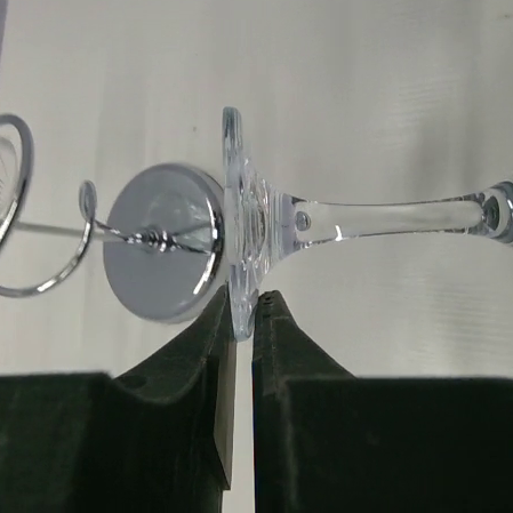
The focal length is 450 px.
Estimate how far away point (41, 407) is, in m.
0.032
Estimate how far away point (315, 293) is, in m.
0.345
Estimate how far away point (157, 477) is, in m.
0.038
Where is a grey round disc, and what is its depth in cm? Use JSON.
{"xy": [165, 287], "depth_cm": 39.6}
